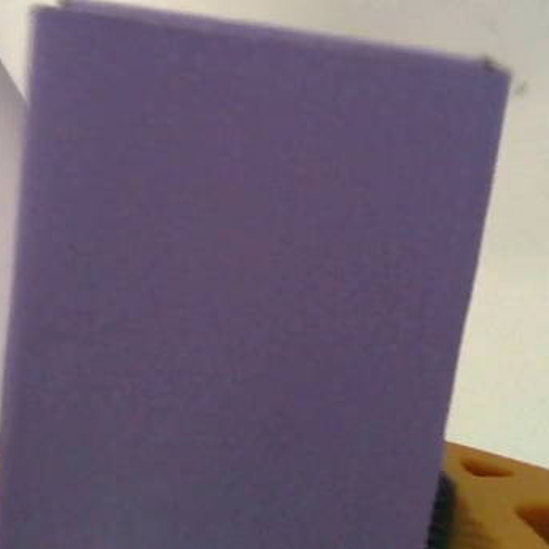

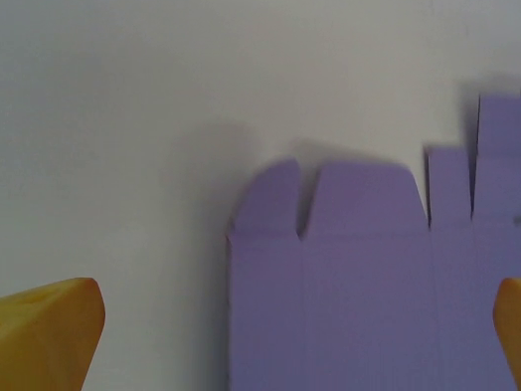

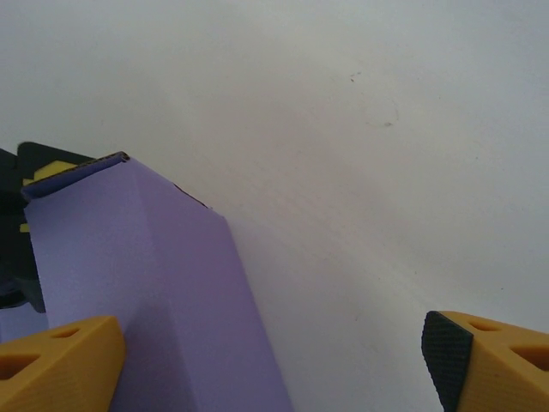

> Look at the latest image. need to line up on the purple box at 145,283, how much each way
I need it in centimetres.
left by 4 cm and up by 1 cm
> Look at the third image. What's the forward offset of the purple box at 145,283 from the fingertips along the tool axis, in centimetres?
1 cm
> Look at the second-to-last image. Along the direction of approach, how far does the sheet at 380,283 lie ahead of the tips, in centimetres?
9 cm
